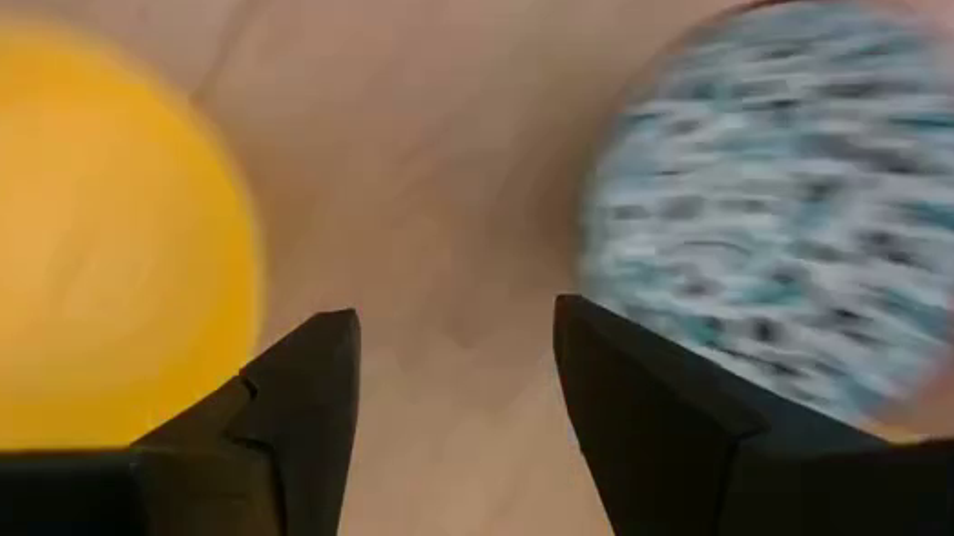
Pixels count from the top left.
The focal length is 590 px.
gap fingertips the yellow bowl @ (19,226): 14.8 cm
